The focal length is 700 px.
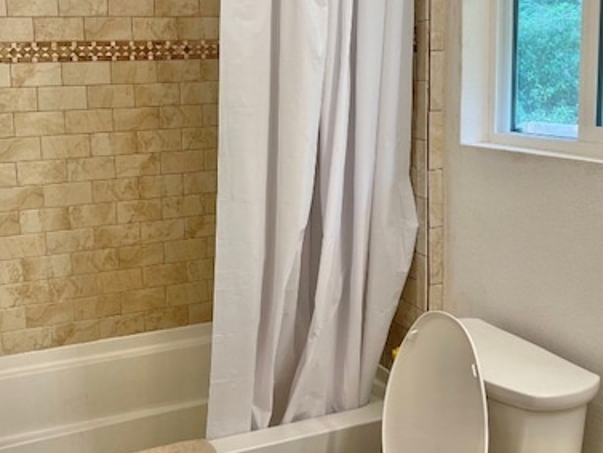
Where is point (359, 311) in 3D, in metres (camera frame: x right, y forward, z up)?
(0.17, 2.13, -0.25)

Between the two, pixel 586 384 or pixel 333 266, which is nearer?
pixel 586 384

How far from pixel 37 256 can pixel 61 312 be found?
0.78 feet

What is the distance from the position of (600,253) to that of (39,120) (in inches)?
73.5

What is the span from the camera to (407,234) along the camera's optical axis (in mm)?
2160

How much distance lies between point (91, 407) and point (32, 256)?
2.03 feet

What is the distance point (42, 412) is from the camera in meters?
2.60

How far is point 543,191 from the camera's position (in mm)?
1775

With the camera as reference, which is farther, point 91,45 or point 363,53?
point 91,45

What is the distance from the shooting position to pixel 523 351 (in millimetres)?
1769

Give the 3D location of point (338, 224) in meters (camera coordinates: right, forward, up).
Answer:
(0.10, 2.03, 0.01)

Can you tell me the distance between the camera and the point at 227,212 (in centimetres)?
188

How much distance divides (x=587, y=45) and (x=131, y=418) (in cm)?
205

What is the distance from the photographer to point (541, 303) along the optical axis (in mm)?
1839

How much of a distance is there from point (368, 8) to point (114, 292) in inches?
58.4

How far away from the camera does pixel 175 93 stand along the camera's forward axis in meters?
2.65

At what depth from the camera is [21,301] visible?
2.56 metres

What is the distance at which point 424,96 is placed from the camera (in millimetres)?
2101

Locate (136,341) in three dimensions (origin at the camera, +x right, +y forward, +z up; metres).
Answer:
(-0.65, 2.77, -0.45)

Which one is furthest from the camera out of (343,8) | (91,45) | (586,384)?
(91,45)

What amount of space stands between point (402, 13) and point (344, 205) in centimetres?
59

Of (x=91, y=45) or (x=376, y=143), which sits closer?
(x=376, y=143)

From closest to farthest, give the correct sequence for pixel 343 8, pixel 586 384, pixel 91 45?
pixel 586 384 < pixel 343 8 < pixel 91 45
